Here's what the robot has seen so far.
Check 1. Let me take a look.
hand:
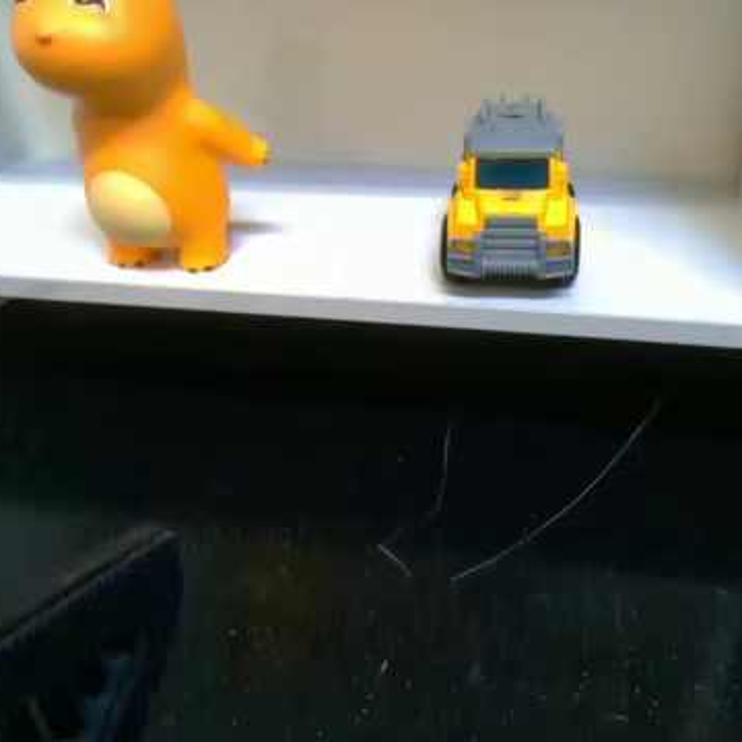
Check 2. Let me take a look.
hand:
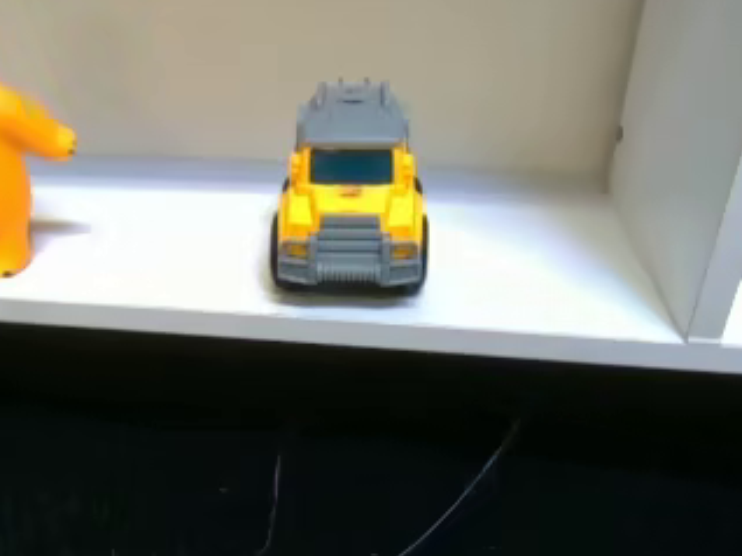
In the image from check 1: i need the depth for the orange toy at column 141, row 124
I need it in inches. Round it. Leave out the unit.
11
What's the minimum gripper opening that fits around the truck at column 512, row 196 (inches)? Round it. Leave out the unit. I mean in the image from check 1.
2
